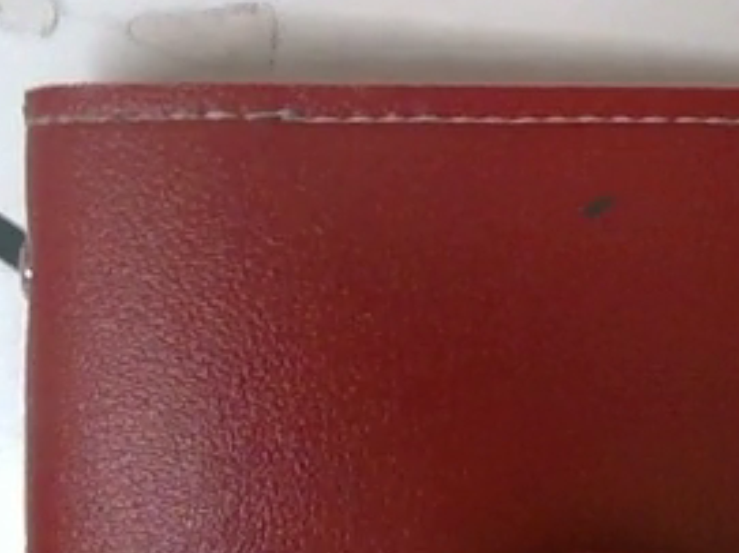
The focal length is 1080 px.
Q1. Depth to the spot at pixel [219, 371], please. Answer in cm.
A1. 10.3 centimeters

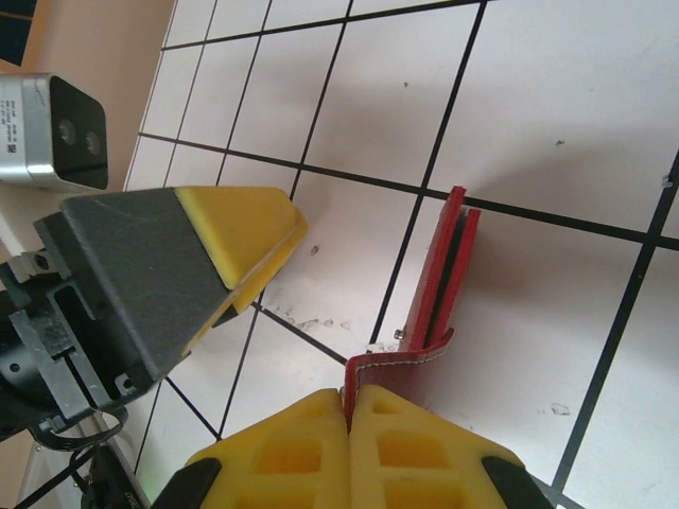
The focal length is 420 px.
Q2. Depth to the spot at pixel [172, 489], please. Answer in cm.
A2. 5.6 centimeters

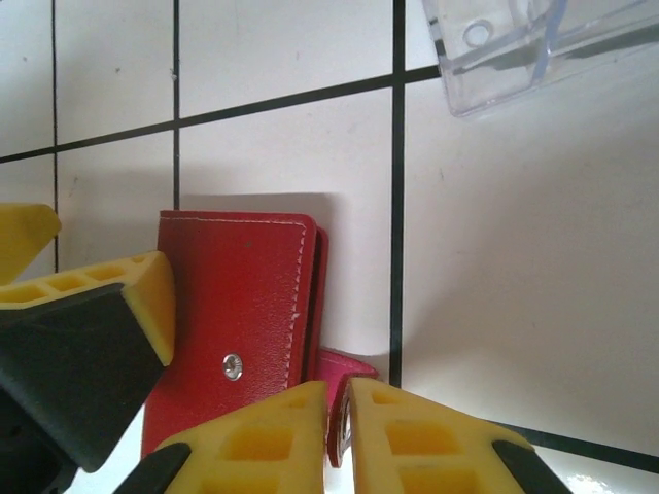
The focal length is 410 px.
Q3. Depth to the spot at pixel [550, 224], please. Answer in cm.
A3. 10.3 centimeters

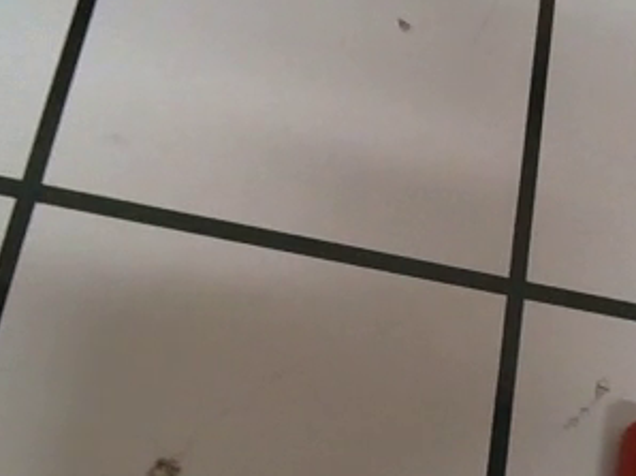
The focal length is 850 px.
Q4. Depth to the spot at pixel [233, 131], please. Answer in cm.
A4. 18.0 centimeters

